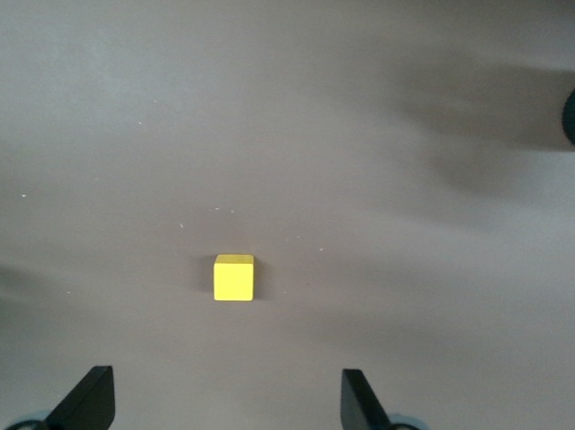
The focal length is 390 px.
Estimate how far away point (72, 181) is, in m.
0.520
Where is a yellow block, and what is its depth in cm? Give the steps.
Pixel: (232, 268)
Edge pixels: (213, 277), (252, 277)
Span in pixels = 252 - 213 = 39 px
Real span ~ 4.9 cm
Depth = focal length * real span / span in pixels = 390 * 4.9 / 39 = 49.0 cm
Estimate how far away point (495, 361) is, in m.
0.559
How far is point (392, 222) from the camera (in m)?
0.521
